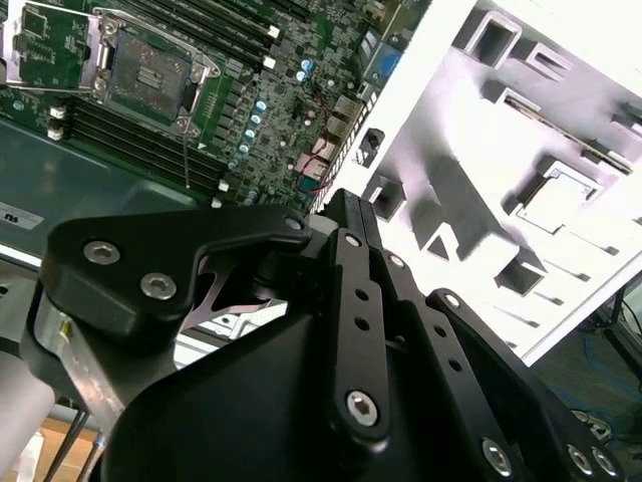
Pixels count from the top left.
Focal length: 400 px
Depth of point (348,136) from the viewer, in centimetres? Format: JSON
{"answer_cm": 31.6}

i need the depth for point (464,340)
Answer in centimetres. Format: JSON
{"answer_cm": 10.6}

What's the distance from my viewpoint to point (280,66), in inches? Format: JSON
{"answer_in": 12.4}

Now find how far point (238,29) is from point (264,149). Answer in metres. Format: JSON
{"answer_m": 0.096}

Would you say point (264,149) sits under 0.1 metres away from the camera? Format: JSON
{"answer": false}

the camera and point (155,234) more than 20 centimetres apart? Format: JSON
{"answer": false}

